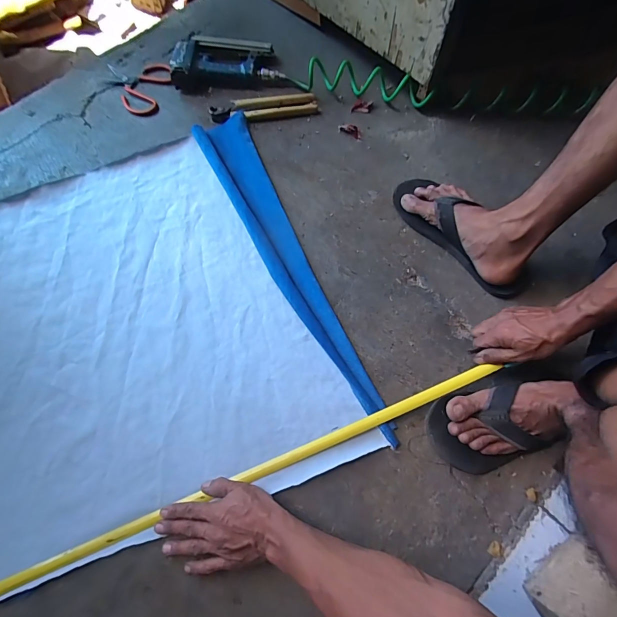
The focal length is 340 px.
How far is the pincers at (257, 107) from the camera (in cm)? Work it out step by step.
Edge pixels: (210, 115), (317, 102)
True size ≈ 22.7 cm
Size in pixels = sqrt((317 - 210)^2 + (115 - 102)^2) = 108 px
Distance = focal length * true size / size in pixels = 340 * 22.7 / 108 = 71.5 cm
